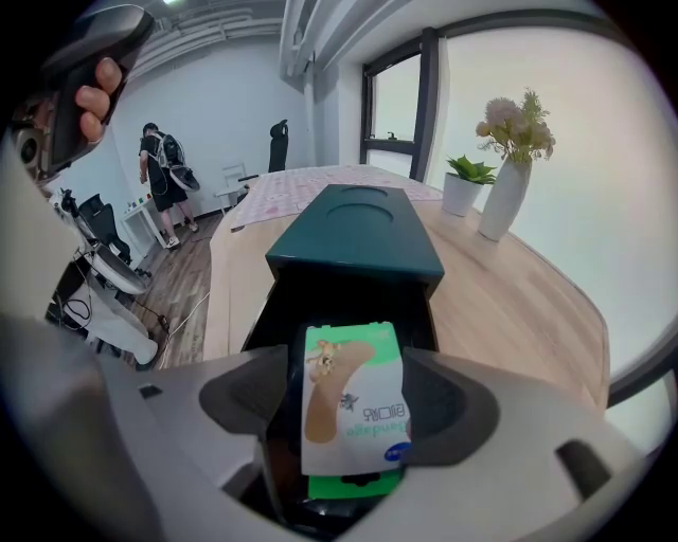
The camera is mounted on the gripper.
What's the range from the camera to pixel 385,237 (inches)? Number only. 5.9
the camera and pixel 326,134 more than 50 in apart? (yes/no) Yes.
distance from camera to pixel 236,286 (inches)? Number only. 7.7
How long would a straight line from pixel 203,208 to pixel 385,237 be (inches)? Number only. 131.4
Looking at this photo, is pixel 203,208 or pixel 459,251 farther from where the picture was taken? pixel 203,208
How far is pixel 272,160 from where the picture was taken (inches)? Number only. 57.7
Camera-to-pixel 266,204 range (inches)? Number only. 16.7
